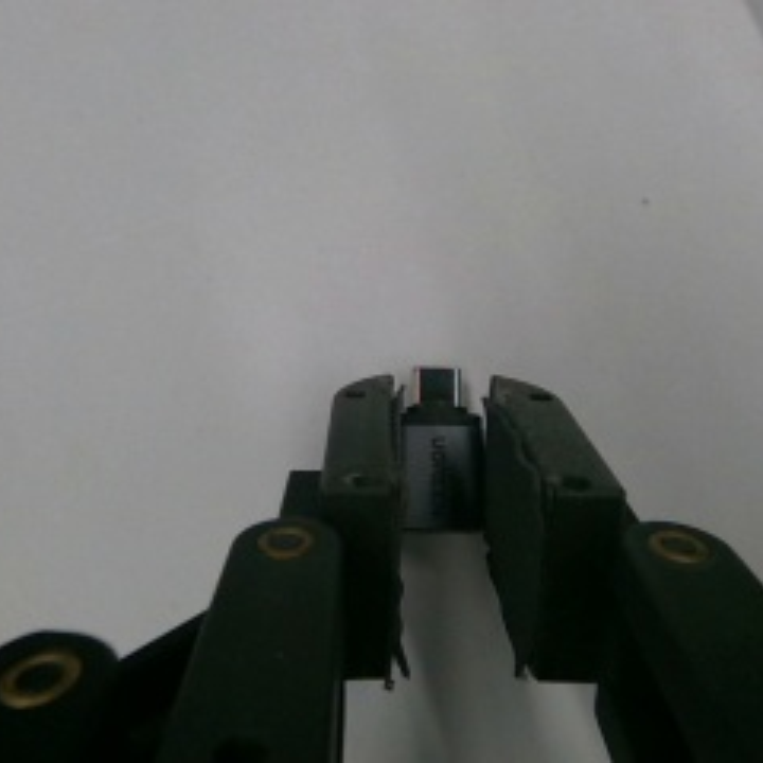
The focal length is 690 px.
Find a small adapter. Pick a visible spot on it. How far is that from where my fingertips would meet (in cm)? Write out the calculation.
Where the fingertips would meet: at (425, 421), depth ≈ 11.2 cm
Small adapter: at (440, 427), depth ≈ 9.0 cm
Forward = object depth - fingertip depth = 9.0 - 11.2 = -2.2 cm
Right of the fingertips ≈ 0.0 cm
Down from the fingertips ≈ -0.1 cm
Total distance = √(forward² + right² + down²) = √((-2.2)² + 0.0² + (-0.1)²) = 2.2 cm
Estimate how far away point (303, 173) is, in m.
0.13
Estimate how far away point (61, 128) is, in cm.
13.6
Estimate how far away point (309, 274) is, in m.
0.12
